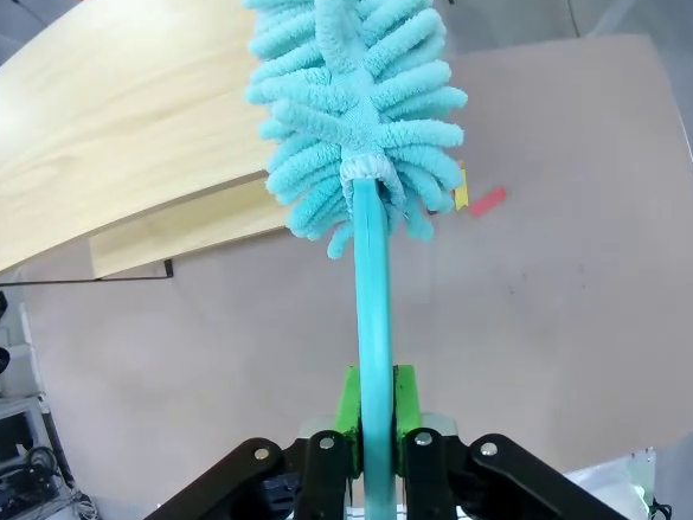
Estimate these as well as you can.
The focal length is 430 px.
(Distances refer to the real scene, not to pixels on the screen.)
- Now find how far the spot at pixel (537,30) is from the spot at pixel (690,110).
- ~67.5 cm
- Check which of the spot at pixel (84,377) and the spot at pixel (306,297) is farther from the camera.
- the spot at pixel (84,377)
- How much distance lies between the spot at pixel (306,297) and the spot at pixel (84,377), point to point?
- ~46.8 cm
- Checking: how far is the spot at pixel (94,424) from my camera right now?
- ~66.4 cm
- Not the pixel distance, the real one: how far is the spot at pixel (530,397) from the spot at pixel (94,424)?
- ~74.4 cm
